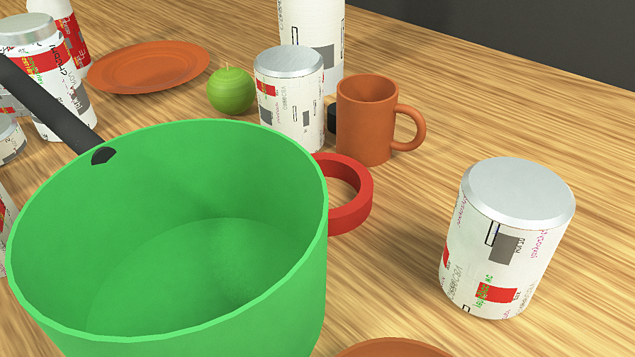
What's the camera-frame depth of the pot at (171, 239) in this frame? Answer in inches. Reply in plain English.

The pot at (171, 239) sits about 16.2 inches away.

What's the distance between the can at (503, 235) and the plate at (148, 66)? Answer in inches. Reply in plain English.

That's roughly 23.5 inches.

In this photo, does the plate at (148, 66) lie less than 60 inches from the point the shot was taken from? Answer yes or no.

yes

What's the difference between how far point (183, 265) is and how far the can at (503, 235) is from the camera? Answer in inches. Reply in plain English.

Around 4.0 inches, I think.

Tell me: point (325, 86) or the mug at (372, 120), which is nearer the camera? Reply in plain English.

It looks like the mug at (372, 120) is nearer.

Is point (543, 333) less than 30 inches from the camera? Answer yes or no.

yes

